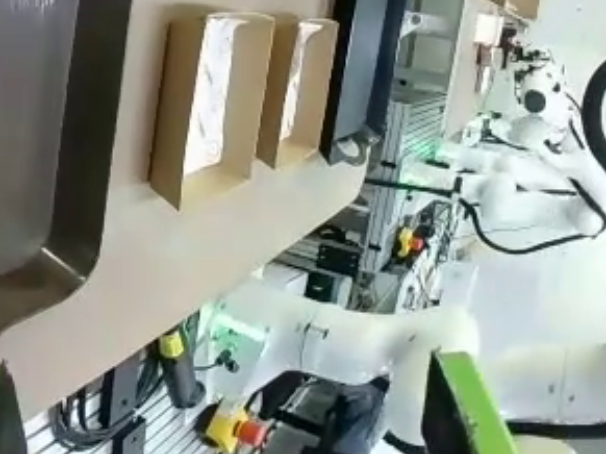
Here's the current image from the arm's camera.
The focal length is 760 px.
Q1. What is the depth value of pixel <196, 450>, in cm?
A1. 126.7 cm

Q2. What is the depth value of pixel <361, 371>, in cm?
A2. 113.1 cm

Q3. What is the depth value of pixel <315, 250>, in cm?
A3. 294.5 cm

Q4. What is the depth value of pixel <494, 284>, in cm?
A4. 339.2 cm

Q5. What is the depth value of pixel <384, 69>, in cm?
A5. 111.4 cm

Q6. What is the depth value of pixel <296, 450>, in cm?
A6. 405.6 cm

